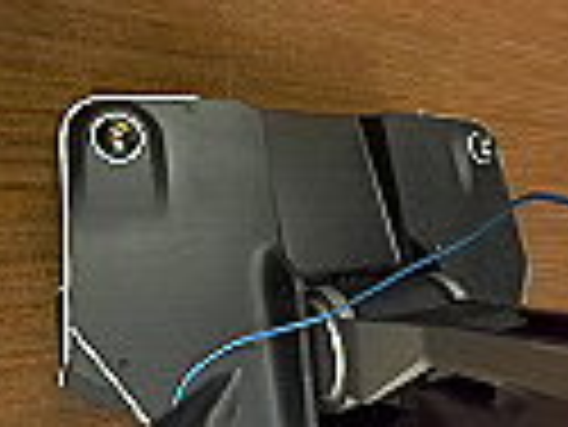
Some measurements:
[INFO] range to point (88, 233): 17 inches
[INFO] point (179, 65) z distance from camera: 31 inches
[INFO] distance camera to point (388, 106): 34 inches
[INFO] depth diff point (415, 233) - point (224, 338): 5 inches
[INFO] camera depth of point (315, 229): 22 inches
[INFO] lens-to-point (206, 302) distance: 17 inches
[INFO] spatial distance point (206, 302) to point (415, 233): 12 inches
